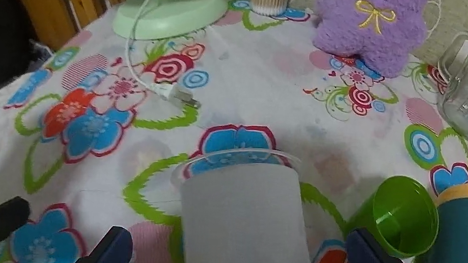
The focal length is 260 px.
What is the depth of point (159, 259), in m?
0.153
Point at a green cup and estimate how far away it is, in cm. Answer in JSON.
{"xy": [399, 214], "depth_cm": 15.3}
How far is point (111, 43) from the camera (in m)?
0.286
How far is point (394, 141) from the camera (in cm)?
21.0
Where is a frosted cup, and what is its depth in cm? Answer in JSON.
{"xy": [244, 231], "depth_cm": 10.4}
